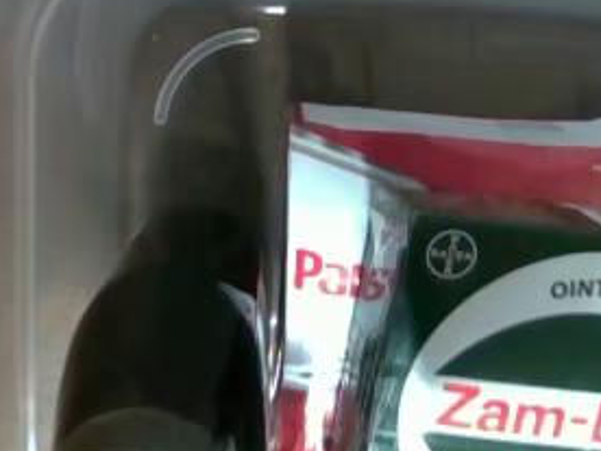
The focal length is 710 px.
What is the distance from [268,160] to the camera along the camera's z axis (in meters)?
0.170

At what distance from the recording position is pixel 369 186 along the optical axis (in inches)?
5.25

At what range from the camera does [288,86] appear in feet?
0.544

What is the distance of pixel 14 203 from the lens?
0.168 m

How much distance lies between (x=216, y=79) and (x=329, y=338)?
0.216ft

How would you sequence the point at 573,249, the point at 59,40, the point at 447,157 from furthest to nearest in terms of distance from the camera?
the point at 59,40 > the point at 447,157 > the point at 573,249

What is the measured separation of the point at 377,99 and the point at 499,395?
0.078 metres

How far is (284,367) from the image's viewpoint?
142mm

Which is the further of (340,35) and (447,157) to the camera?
(340,35)

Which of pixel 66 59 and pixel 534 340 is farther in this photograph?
pixel 66 59

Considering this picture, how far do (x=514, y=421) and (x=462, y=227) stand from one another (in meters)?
0.034

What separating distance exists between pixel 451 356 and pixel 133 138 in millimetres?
91

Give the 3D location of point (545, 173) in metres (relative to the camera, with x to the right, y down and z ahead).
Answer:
(0.045, -0.009, 0.138)

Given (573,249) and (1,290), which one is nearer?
(573,249)

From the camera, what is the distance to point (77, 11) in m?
0.159

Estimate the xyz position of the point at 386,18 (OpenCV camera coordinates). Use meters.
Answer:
(0.019, -0.046, 0.164)

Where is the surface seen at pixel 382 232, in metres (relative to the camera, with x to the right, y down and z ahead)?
(0.014, 0.001, 0.125)

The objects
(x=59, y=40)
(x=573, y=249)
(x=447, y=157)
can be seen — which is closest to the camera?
(x=573, y=249)

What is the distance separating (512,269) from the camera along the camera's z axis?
11.2 cm

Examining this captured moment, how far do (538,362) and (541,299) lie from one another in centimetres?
1.0

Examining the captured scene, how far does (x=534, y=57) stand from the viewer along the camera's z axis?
169 mm

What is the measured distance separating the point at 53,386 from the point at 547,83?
0.143m

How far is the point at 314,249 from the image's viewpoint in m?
0.136
